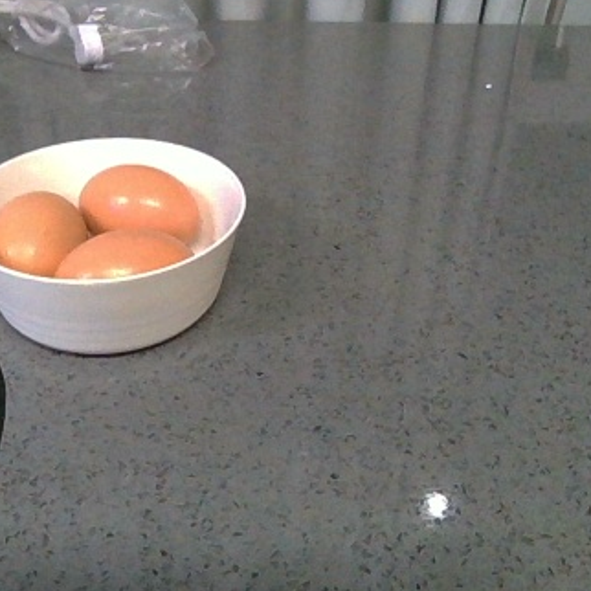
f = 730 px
Closer to the jaws, the white bowl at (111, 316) or is it the top egg at (127, 197)? white bowl
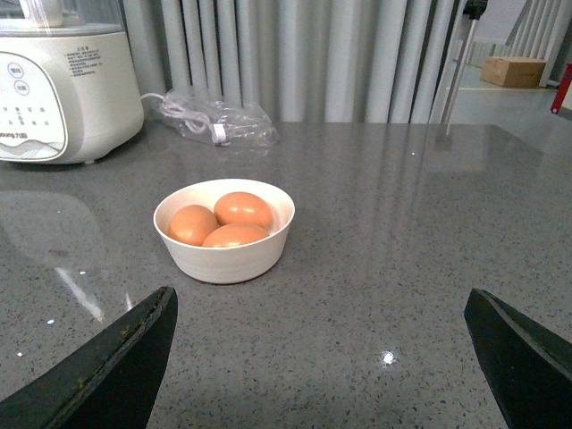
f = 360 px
Closer to the jaws, the top egg at (237, 207) or is it the white bowl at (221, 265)? white bowl
